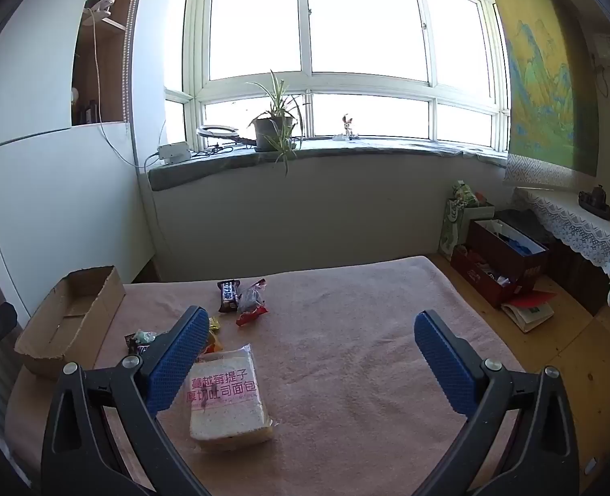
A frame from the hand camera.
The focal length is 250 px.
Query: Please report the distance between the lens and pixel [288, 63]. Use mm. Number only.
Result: 1242
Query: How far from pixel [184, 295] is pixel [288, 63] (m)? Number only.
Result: 1.493
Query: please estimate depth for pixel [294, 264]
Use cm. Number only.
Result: 92.7
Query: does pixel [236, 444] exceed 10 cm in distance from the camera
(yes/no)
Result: yes
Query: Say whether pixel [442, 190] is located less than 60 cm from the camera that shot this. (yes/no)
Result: no
